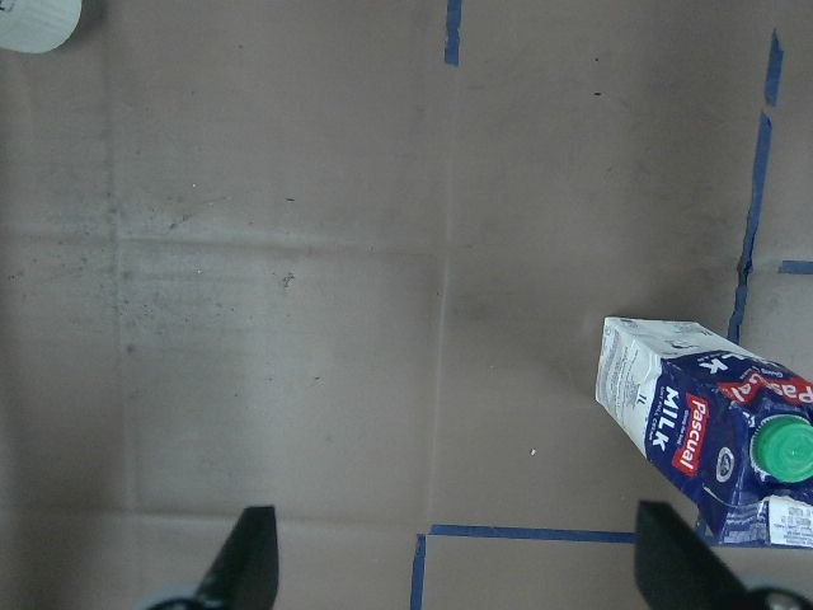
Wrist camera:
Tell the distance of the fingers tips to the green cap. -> roughly 20.5 centimeters
